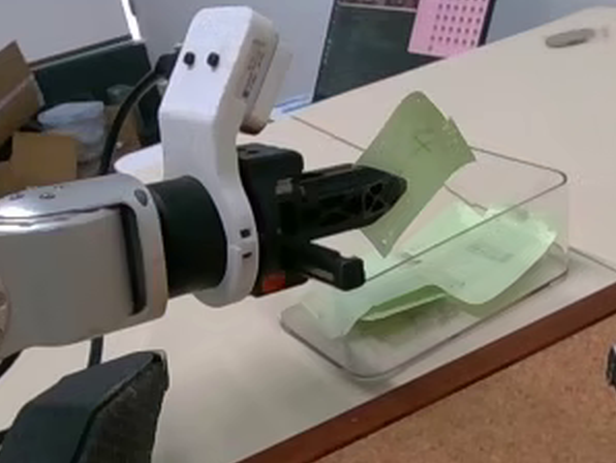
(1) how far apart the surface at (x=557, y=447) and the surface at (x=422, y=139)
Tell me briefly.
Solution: Going straight from the surface at (x=557, y=447) to the surface at (x=422, y=139) covers 155 mm.
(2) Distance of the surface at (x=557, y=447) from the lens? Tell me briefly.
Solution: Measured from the camera, the surface at (x=557, y=447) is 299 mm away.
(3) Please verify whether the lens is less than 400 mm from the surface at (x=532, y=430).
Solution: yes
